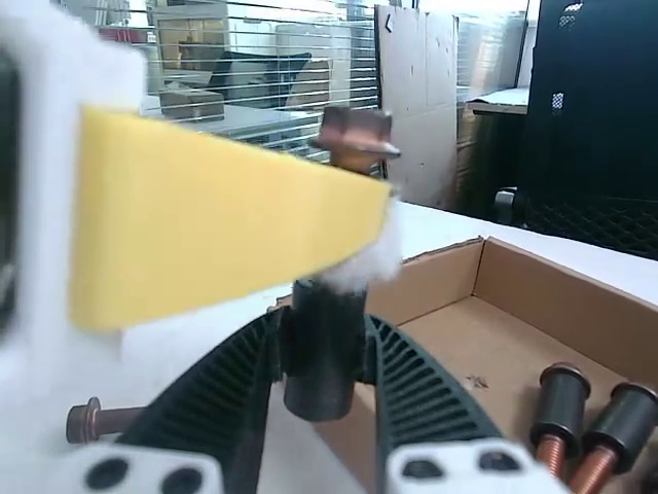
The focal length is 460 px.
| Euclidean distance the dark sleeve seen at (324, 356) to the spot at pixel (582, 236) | 0.67 metres |
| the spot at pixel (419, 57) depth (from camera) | 1.20 metres |
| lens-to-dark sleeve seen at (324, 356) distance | 0.12 metres |
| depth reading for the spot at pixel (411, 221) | 0.43 metres |
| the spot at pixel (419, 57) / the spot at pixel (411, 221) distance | 0.91 metres |
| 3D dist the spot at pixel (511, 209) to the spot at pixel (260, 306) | 0.59 metres |
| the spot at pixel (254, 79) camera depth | 1.03 metres |
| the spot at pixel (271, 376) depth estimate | 0.11 metres |
